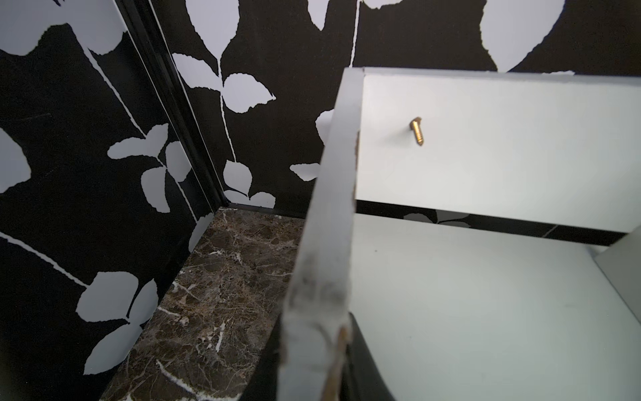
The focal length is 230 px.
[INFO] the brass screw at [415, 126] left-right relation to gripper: right
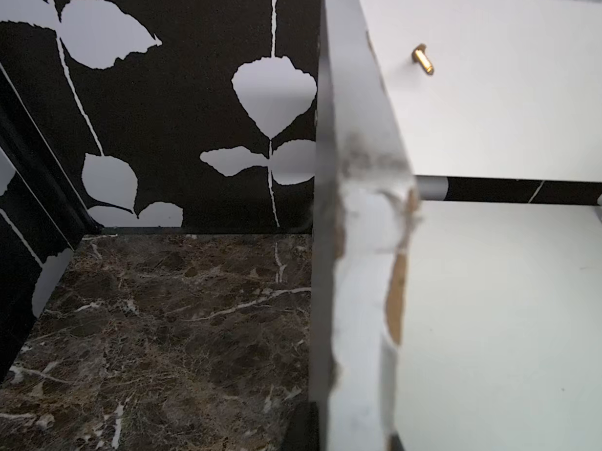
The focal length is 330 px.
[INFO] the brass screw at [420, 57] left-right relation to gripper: right
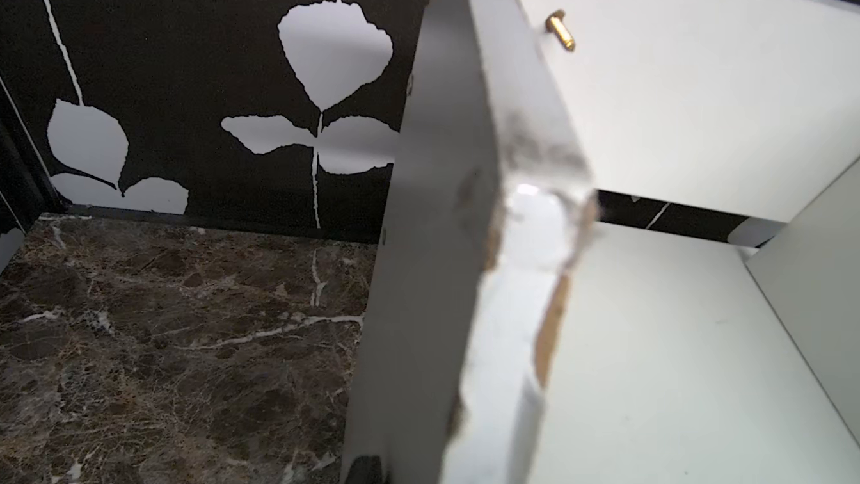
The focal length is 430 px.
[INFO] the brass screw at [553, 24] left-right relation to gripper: right
